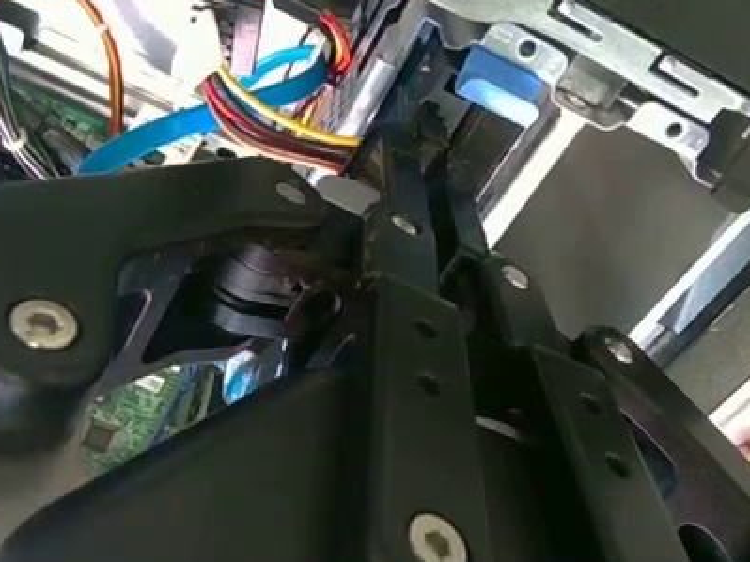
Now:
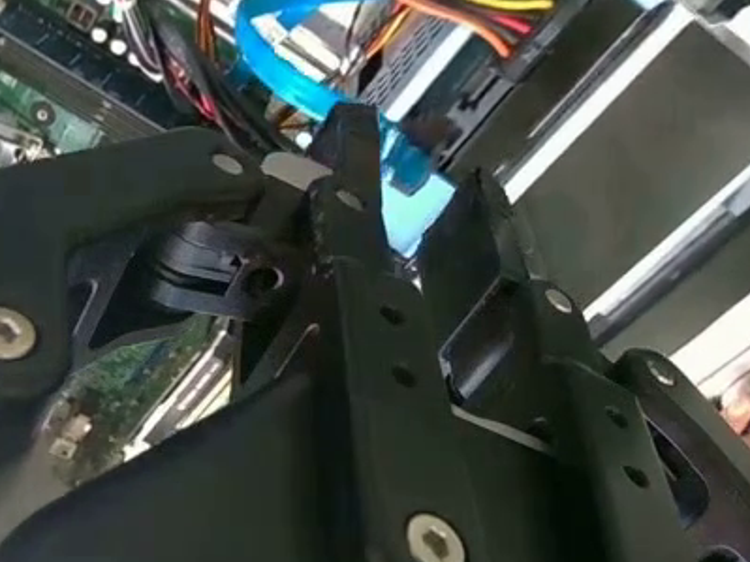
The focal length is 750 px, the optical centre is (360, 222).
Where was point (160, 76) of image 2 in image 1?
hidden
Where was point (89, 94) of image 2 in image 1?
hidden
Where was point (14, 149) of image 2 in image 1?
out of view
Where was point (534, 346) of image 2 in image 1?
on the gripper
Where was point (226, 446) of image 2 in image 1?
on the gripper
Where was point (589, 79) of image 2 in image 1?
[482, 199]
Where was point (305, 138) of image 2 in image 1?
hidden
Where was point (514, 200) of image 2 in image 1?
hidden
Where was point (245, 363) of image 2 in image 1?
on the gripper
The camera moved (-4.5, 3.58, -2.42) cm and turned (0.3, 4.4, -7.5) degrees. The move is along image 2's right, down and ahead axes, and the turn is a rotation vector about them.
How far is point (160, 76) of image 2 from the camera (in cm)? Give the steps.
Same point in image 1: hidden, so can't triangulate
Depth: about 28.8 cm
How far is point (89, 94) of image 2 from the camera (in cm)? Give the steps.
Same point in image 1: hidden, so can't triangulate
Depth: about 32.5 cm
